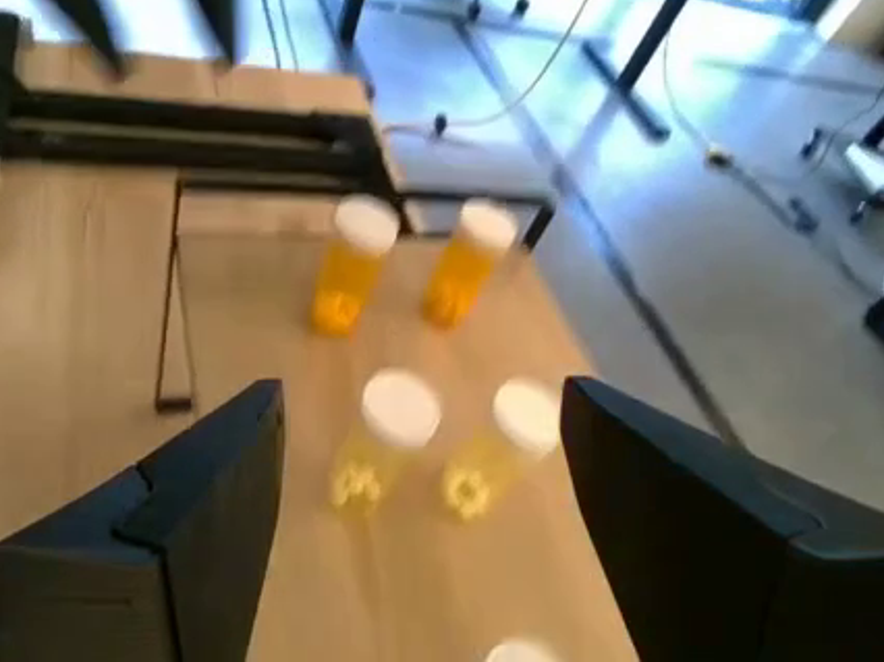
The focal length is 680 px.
Determine the axial distance between the fingertips and the yellow-orange medicine bottle at <364, 237>. Use a full sentence.
Only counting the approach direction, the yellow-orange medicine bottle at <364, 237> is forward of the fingertip plane by 16.0 cm.
Check the distance from my fingertips to the cap at <401, 403>. Use a full sentence.
The straight-line distance between the gripper tips and the cap at <401, 403> is 10.6 cm.
left or right of the gripper, the yellow-orange medicine bottle at <364, 237>? Use a full sentence.
With the gripper as reference, the yellow-orange medicine bottle at <364, 237> sits to the left.
